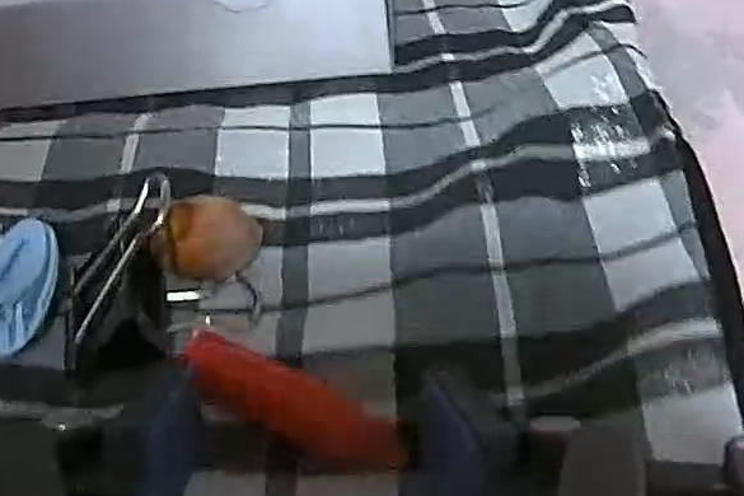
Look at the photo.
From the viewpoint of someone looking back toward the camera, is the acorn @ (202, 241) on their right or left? right
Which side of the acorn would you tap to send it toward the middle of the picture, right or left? left
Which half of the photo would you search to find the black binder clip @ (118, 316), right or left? left
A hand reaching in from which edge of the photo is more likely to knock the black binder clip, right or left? left
